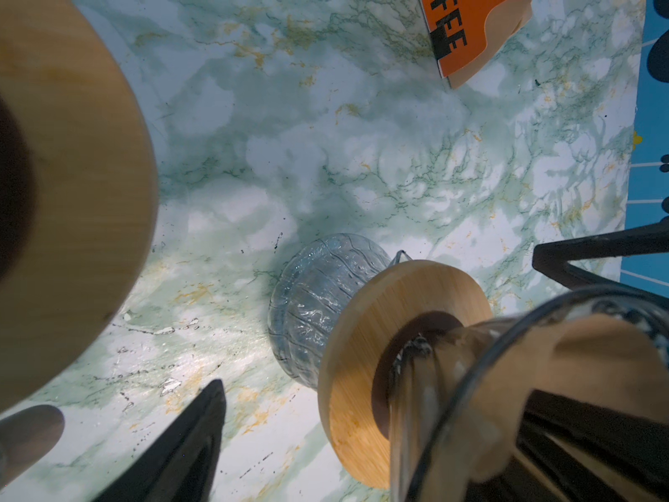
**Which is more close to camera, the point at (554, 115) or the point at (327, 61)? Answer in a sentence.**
Between the point at (554, 115) and the point at (327, 61), the one closer to the camera is the point at (327, 61).

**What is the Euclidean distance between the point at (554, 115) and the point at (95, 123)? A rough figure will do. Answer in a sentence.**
Going straight from the point at (554, 115) to the point at (95, 123) covers 426 millimeters.

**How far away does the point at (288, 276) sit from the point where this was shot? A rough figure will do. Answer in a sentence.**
The estimated depth of the point at (288, 276) from the camera is 206 millimeters.

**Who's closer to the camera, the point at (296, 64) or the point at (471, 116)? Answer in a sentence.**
Of the point at (296, 64) and the point at (471, 116), nearest the camera position is the point at (296, 64).

